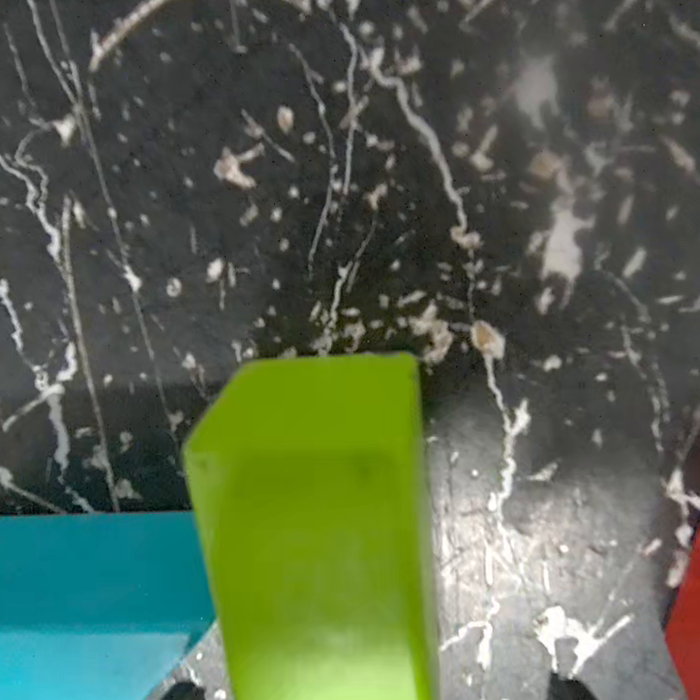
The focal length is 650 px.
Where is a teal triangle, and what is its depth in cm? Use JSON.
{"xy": [49, 616], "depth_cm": 9.5}
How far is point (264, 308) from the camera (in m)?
0.108
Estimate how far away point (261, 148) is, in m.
0.100
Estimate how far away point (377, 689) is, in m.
0.087
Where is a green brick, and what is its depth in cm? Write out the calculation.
Location: (307, 474)
Edges: (215, 599), (430, 583)
Size in the image = sqrt((430 - 215)^2 + (599 - 583)^2) = 216 px
Real size ≈ 2.8 cm
Depth = focal length * real size / size in the image = 650 * 2.8 / 216 = 8.4 cm
